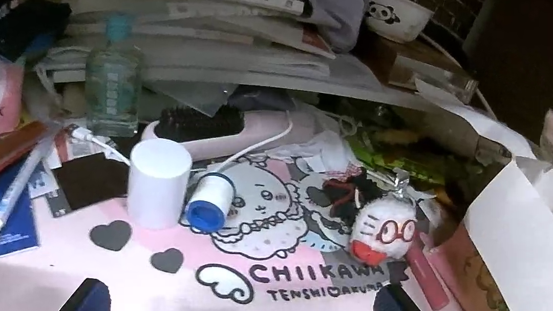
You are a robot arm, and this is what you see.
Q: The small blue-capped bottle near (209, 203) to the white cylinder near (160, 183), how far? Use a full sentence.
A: The distance of the small blue-capped bottle from the white cylinder is about 3.9 cm.
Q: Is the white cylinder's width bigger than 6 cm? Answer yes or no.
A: no
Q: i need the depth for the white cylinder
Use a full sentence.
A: The white cylinder has a depth from the camera of 18.8 cm.
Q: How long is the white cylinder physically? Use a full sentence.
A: The actual length of the white cylinder is close to 6.4 cm.
